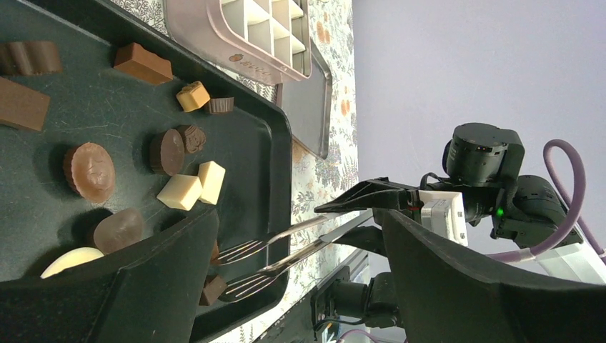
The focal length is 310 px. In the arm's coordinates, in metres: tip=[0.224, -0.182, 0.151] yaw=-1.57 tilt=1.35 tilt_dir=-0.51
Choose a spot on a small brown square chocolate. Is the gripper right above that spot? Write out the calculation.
Small brown square chocolate: pixel (215, 285)
Going straight down, the gripper lands at: (127, 214)
Gap right in the picture ≈ 0.083 m
Gap up in the picture ≈ -0.060 m
Picture right, in the arm's axes = (cos(yaw), sin(yaw)) = (cos(-1.57), sin(-1.57)) = (0.001, -1.000)
Picture up, in the arm's axes = (-sin(yaw), cos(yaw)) = (1.000, 0.001)
Move = gap right · picture right + gap up · picture up = 0.083 · (0.001, -1.000) + (-0.060) · (1.000, 0.001) = (-0.060, -0.083) m
New position = tip + move = (0.224, -0.182) + (-0.060, -0.083) = (0.164, -0.265) m
Distance to move = √((-0.060)² + (-0.083)²) = 0.102 m
Lined up (within 0.02 m)? 0.102 ≥ 0.02, so no
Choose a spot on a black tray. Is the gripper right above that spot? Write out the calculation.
Black tray: pixel (110, 110)
Going straight down, the gripper lands at: (127, 214)
Gap right in the picture ≈ -0.008 m
Gap up in the picture ≈ 0.072 m
Picture right, in the arm's axes = (cos(yaw), sin(yaw)) = (cos(-1.57), sin(-1.57)) = (0.001, -1.000)
Picture up, in the arm's axes = (-sin(yaw), cos(yaw)) = (1.000, 0.001)
Move = gap right · picture right + gap up · picture up = -0.008 · (0.001, -1.000) + 0.072 · (1.000, 0.001) = (0.072, 0.008) m
New position = tip + move = (0.224, -0.182) + (0.072, 0.008) = (0.296, -0.174) m
Distance to move = √(0.072² + 0.008²) = 0.072 m
Lined up (within 0.02 m)? 0.072 ≥ 0.02, so no
